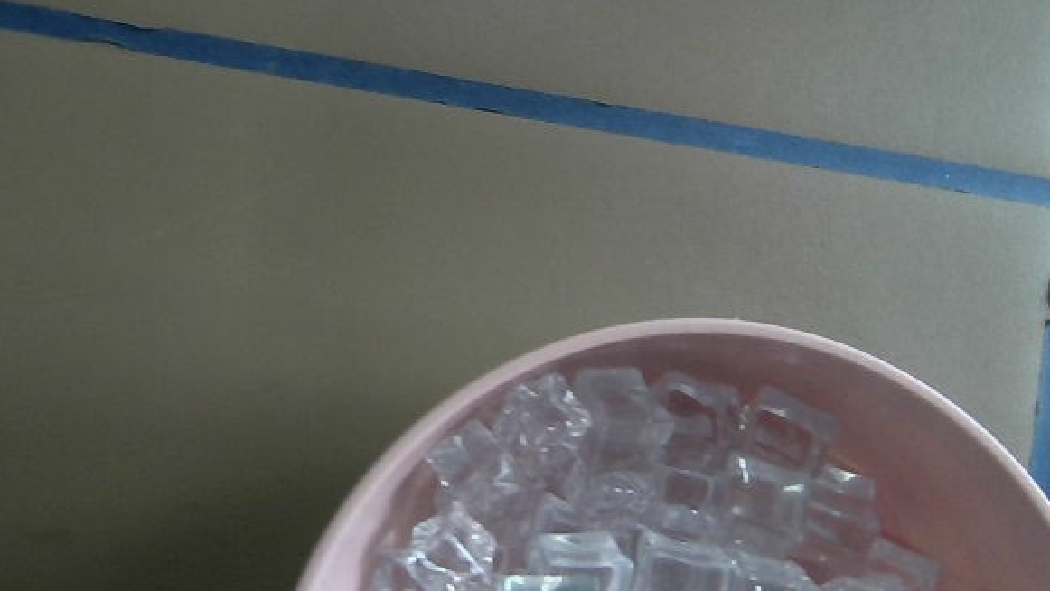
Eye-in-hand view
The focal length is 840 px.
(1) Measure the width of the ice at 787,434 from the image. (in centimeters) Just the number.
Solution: 2.6
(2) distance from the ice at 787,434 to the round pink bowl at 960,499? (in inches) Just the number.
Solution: 1.8
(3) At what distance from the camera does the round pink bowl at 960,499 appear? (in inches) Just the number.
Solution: 8.7
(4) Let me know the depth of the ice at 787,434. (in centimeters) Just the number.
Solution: 24.1
